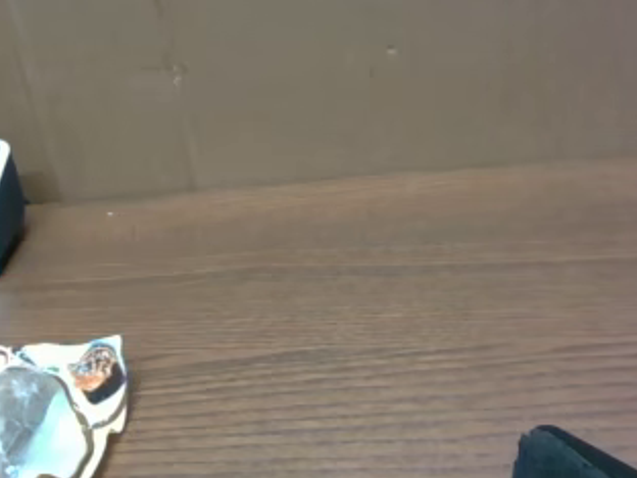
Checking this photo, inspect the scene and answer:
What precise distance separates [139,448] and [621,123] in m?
0.48

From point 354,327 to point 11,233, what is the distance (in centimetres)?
33.0

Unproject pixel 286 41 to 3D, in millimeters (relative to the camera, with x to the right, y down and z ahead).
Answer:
(-29, -173, 580)

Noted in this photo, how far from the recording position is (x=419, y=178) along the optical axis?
0.61m

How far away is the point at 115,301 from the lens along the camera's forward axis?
0.48m

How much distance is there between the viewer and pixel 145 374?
0.40 m

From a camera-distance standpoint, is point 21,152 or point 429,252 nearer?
point 429,252

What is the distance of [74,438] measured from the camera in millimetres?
333

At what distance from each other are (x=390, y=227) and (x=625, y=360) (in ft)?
0.66

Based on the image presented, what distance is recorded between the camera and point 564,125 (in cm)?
61.1

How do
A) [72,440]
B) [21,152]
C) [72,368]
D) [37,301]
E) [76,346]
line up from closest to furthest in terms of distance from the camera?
[72,440] < [72,368] < [76,346] < [37,301] < [21,152]

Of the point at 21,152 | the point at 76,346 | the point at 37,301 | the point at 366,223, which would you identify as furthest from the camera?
the point at 21,152

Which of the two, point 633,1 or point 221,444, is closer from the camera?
point 221,444

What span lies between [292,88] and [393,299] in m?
0.24

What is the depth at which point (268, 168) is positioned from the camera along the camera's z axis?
25.16 inches

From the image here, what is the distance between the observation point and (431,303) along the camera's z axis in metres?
0.45

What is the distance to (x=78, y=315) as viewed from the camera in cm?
46.8

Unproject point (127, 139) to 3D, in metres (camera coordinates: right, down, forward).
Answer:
(-0.188, -0.097, 0.630)

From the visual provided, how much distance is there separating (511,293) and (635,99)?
0.25m

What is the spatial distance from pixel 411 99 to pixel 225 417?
34.9cm

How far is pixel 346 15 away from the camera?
0.57m

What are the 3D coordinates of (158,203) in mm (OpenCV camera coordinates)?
(-156, -35, 630)

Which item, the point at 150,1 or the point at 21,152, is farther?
the point at 21,152
